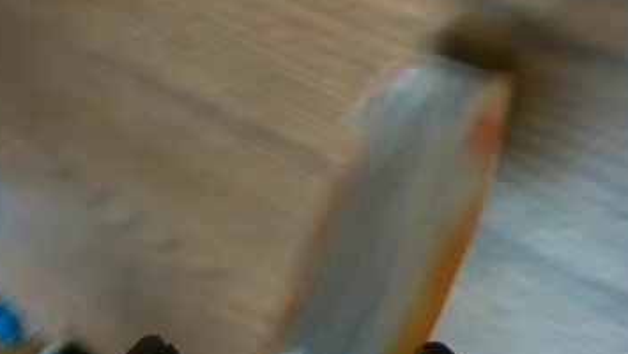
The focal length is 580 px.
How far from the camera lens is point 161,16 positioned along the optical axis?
217 millimetres

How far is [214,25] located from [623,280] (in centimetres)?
14.9

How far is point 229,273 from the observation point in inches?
10.62

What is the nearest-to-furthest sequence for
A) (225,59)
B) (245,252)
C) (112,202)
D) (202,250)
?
1. (225,59)
2. (245,252)
3. (202,250)
4. (112,202)

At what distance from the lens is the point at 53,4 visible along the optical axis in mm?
262

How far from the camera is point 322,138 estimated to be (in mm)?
192

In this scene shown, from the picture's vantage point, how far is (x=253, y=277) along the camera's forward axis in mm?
258

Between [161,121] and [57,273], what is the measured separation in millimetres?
240

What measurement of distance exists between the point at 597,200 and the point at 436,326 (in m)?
0.077

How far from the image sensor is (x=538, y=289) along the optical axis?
16.6 centimetres

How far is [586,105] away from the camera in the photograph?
0.134m

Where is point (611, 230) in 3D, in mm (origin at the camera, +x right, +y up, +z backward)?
(74, -13, -144)

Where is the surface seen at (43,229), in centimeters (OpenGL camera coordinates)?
(-19.2, -3.7, -40.5)

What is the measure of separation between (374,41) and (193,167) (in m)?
0.116

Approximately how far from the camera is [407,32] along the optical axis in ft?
0.507

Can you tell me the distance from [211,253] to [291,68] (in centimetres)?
11.9

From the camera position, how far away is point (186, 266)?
0.294m

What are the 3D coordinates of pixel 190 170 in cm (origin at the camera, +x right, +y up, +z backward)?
(-5.4, 0.3, -25.2)

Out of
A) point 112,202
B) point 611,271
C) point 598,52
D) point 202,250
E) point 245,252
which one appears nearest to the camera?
point 598,52

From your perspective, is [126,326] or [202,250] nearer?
[202,250]

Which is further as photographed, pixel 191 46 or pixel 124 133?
pixel 124 133

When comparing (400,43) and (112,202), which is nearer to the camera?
(400,43)

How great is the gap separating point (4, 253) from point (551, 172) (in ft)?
1.581
